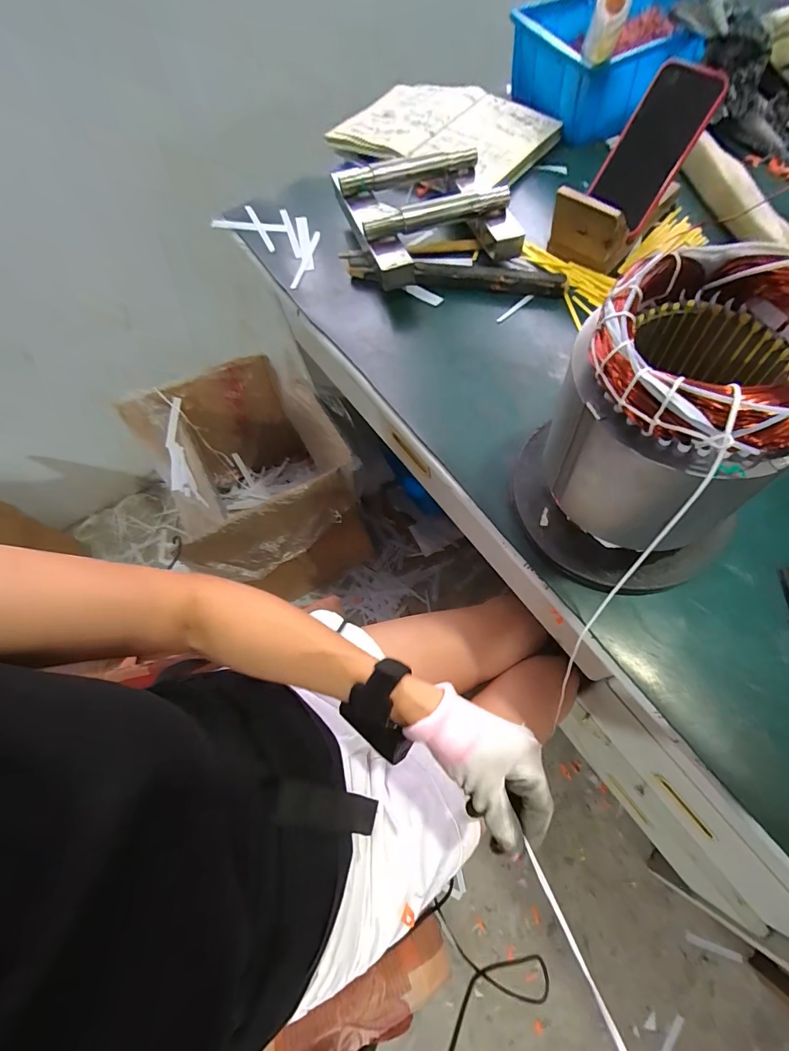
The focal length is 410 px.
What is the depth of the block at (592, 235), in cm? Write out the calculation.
Edge pixels: (551, 220), (627, 246)
True size ~ 9.4 cm
Apparent size = sqrt((627 - 551)**2 + (246 - 220)**2) = 80 px
Distance = focal length * true size / apparent size = 410 * 9.4 / 80 = 48.2 cm
